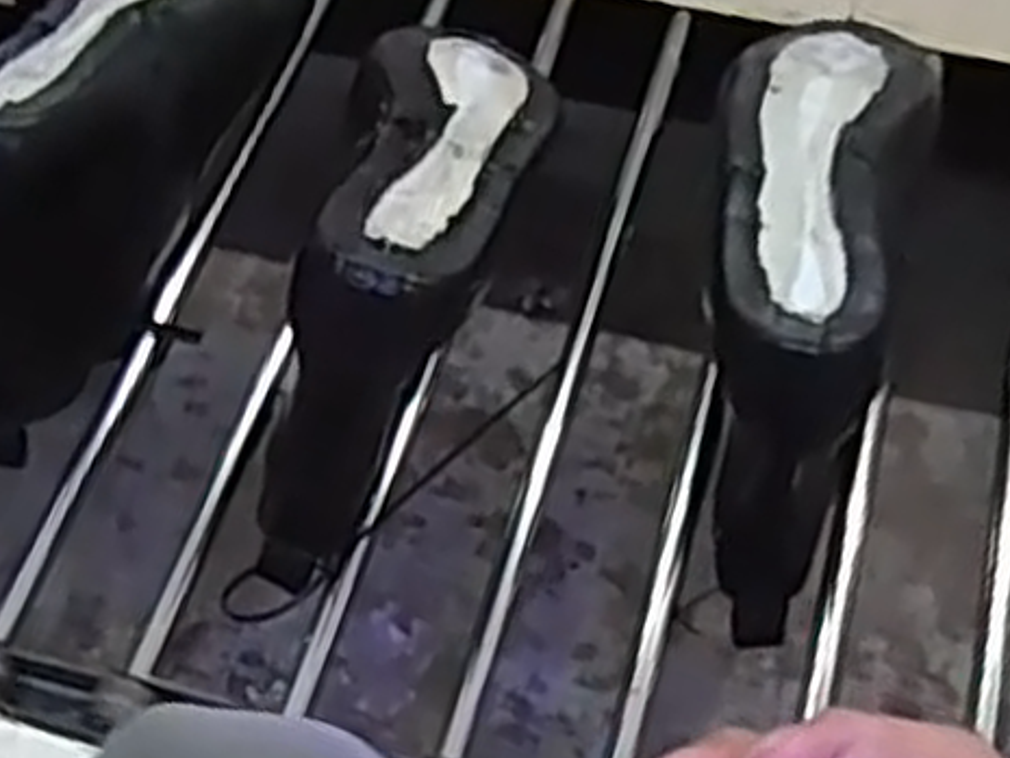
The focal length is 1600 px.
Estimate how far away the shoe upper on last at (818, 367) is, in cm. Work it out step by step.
Edges: (877, 28), (736, 646)
Actual size ≈ 25.8 cm
Size in pixels = √((877 − 736)² + (646 − 28)²) = 634 px
Depth = focal length × actual size / size in pixels = 1600 × 25.8 / 634 = 65.1 cm
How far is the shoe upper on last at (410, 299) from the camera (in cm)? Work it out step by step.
Edges: (496, 43), (254, 573)
Actual size ≈ 23.3 cm
Size in pixels = √((496 − 254)² + (573 − 43)²) = 583 px
Depth = focal length × actual size / size in pixels = 1600 × 23.3 / 583 = 63.9 cm
